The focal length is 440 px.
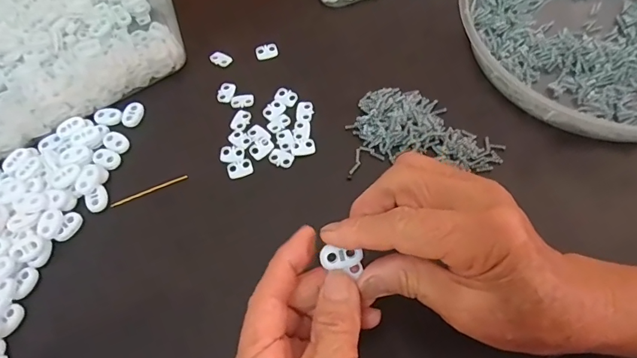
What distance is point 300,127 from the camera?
34.8cm

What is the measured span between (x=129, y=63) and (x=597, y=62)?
37.6 centimetres

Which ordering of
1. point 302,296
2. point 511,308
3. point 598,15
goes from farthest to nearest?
point 598,15 → point 302,296 → point 511,308

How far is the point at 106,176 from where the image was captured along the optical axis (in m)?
0.335

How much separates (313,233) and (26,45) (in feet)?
1.084

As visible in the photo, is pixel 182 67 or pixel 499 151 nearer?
pixel 499 151

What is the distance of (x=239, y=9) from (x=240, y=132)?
0.135 metres

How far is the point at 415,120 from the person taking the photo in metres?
0.335

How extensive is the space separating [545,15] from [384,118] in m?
0.182

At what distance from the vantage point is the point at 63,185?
327mm

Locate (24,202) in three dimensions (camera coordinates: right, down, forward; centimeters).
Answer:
(-20.9, 1.6, 31.2)

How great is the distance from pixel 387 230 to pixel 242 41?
26.3cm

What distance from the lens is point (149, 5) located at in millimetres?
408

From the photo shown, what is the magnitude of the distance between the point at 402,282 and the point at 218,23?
0.299 metres

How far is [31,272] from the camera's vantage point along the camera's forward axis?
0.995 ft

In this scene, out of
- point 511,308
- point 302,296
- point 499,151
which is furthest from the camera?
point 499,151

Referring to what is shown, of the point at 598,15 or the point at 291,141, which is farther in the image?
the point at 598,15

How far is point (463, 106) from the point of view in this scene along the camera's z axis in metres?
0.346

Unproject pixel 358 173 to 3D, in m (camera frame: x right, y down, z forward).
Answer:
(0.030, -0.004, 0.327)

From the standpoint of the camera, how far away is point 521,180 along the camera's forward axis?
31.8 centimetres

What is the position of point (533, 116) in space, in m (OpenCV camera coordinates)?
(0.165, -0.048, 0.337)

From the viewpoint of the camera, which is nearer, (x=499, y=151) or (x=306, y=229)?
(x=306, y=229)

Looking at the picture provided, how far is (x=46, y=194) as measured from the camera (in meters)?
0.317
